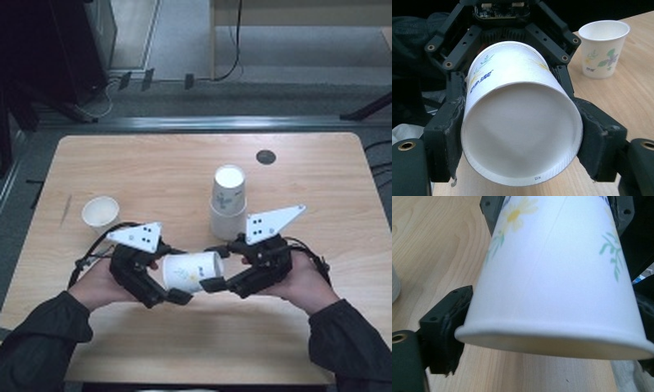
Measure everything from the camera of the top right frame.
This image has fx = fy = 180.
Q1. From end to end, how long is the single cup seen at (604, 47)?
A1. about 98 millimeters

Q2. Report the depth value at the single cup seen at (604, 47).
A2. about 278 millimeters

